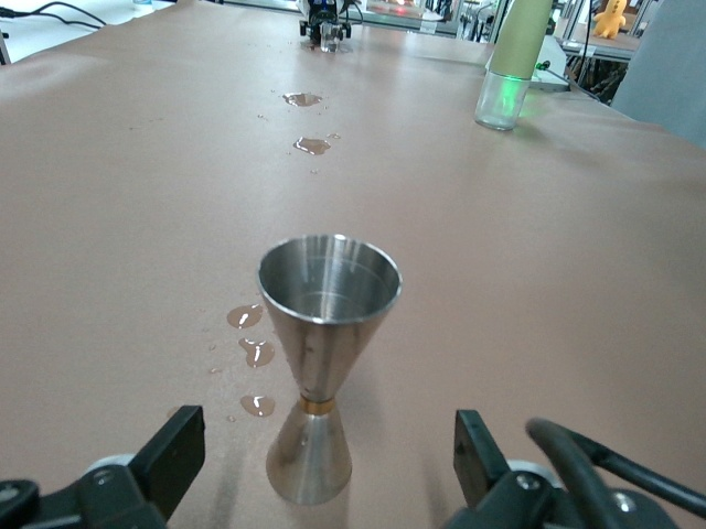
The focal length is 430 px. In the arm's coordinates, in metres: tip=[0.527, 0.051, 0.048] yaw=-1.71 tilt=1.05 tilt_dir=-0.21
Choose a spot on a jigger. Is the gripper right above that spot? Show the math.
Jigger: at (321, 364)
Going straight down, the gripper lands at: (329, 430)
Offset right in the picture ≈ -0.005 m
Offset up in the picture ≈ 0.000 m
Picture right, in the arm's axes = (cos(yaw), sin(yaw)) = (cos(-1.71), sin(-1.71)) = (-0.139, -0.990)
Picture up, in the arm's axes = (-sin(yaw), cos(yaw)) = (0.990, -0.139)
Move = offset right · picture right + offset up · picture up = -0.005 · (-0.139, -0.990) + 0.000 · (0.990, -0.139) = (0.001, 0.005) m
New position = tip + move = (0.527, 0.051) + (0.001, 0.005) = (0.528, 0.056) m
Length of the move = √(0.001² + 0.005²) = 0.005 m
Lined up (within 0.02 m)? 0.005 < 0.02, so yes
